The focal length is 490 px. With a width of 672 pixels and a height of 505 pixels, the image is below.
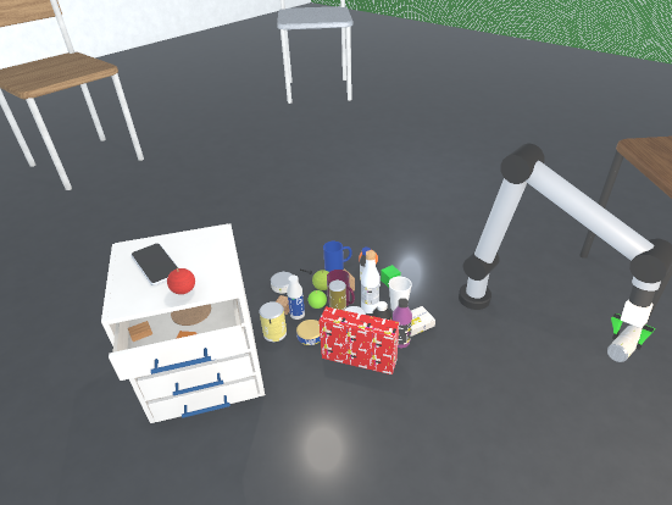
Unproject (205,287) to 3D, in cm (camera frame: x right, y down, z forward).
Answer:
(-30.7, 8.3, 116.6)

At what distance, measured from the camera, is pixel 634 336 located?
1316mm

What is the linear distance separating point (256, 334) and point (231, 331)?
0.505 meters

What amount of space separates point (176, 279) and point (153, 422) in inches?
18.48

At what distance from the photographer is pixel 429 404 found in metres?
1.333

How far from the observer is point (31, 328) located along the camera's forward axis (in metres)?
1.629

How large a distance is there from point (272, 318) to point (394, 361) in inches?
15.12

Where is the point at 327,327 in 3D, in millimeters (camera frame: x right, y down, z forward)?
(-24, 213, 1385)

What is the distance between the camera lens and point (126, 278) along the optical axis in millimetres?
1202

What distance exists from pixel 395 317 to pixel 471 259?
313 mm

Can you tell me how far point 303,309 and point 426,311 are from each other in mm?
402

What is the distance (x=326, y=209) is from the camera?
2141 millimetres

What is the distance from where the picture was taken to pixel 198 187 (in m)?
2.329

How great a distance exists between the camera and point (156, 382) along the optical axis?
122.4 cm

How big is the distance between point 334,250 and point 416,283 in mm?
322

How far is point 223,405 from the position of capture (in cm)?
129.2

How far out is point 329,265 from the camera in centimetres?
176.8

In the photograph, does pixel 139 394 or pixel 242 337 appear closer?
pixel 242 337

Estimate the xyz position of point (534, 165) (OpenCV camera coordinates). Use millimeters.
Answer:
(516, -226, 1261)
